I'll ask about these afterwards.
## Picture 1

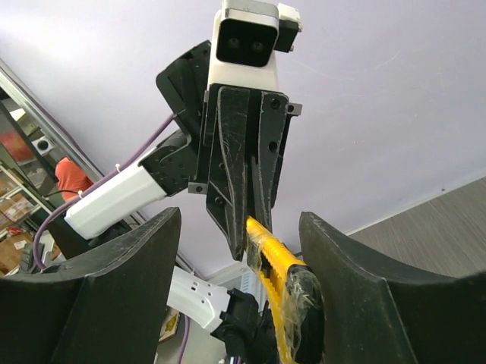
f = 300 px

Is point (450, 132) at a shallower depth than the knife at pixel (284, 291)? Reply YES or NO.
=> NO
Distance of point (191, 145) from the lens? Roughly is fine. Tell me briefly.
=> About 12 in.
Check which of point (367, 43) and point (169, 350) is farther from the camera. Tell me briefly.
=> Looks like point (169, 350).
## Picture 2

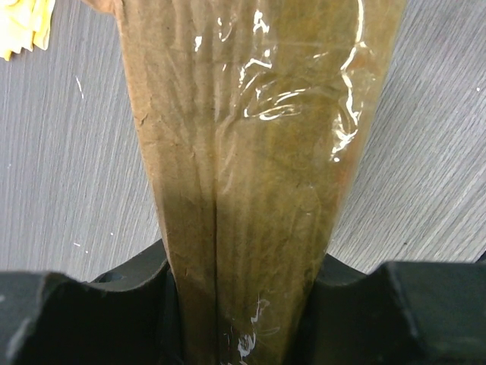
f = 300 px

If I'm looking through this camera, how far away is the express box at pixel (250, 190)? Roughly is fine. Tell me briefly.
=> I'd say 3 in.
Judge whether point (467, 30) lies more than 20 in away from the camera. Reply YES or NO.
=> NO
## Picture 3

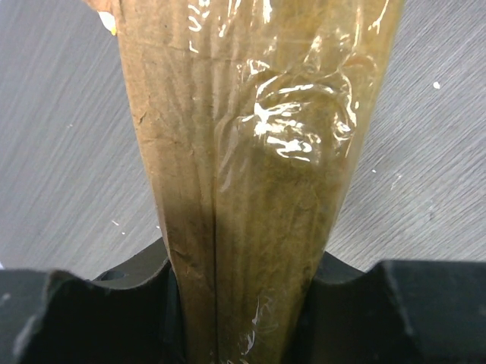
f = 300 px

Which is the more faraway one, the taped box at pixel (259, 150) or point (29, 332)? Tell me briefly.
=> It would be the taped box at pixel (259, 150).
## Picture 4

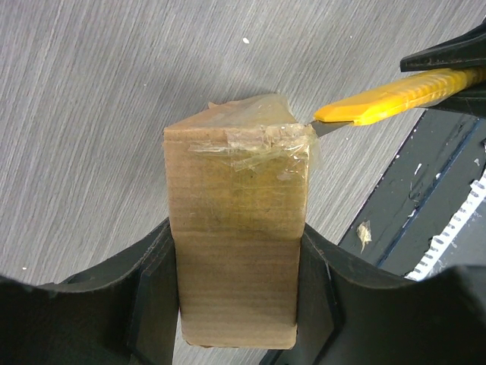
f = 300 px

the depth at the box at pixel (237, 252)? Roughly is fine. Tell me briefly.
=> Roughly 4 in.
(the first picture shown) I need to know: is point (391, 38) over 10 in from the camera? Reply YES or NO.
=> YES
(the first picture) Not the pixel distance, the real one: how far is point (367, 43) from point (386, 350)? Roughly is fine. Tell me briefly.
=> Close to 25 in.
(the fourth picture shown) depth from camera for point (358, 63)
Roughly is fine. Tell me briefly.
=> 11 in.
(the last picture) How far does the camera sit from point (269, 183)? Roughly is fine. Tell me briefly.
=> About 4 in.
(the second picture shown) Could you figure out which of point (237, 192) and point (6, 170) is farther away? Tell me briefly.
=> That would be point (6, 170).
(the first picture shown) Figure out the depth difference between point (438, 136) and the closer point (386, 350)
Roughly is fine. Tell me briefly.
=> About 22 in.
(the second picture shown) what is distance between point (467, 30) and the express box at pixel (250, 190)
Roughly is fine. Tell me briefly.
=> Around 7 in, point to point.
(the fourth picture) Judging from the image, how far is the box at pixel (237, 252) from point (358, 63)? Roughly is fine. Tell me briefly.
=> Just about 10 in.
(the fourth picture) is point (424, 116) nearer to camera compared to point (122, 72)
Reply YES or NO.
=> NO
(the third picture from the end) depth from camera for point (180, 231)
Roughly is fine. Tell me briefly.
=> Roughly 3 in from the viewpoint.
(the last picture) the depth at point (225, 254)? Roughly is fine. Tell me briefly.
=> Roughly 4 in from the viewpoint.
